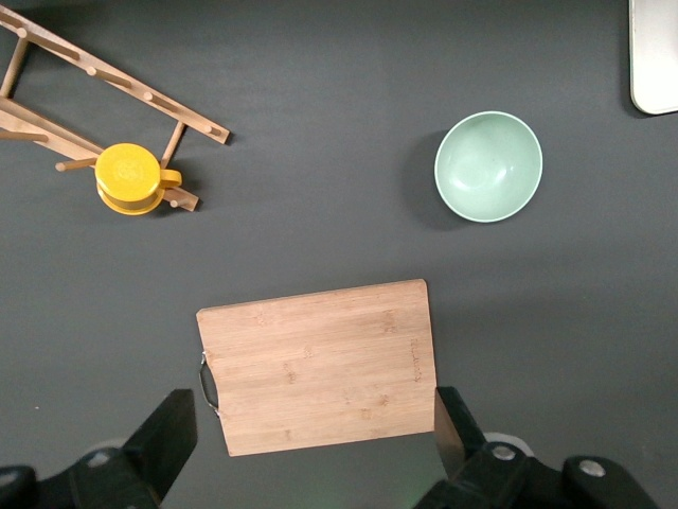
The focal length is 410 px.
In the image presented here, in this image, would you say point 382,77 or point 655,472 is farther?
point 655,472

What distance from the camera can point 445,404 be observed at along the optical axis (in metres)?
0.135

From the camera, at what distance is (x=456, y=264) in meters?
0.590

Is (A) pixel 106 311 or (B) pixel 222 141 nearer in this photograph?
(B) pixel 222 141

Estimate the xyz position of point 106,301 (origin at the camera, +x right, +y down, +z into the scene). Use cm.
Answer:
(-34.6, 6.3, 59.9)

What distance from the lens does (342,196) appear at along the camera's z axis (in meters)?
0.570

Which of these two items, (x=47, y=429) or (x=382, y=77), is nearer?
(x=382, y=77)

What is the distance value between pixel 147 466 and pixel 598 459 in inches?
4.67

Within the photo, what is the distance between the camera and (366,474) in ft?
2.155

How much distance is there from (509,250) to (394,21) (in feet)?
1.134

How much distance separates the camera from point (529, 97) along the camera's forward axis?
0.545 meters

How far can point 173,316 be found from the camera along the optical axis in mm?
604

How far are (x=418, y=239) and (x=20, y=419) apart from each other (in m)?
0.672

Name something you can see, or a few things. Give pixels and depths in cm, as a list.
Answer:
- wooden cutting board (318,366): 60.7 cm

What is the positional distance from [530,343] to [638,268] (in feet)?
0.614

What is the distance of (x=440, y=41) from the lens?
53.2cm

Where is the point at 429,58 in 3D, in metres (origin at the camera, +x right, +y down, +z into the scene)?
(0.115, -0.262, 0.536)

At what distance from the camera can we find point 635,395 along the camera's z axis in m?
0.632
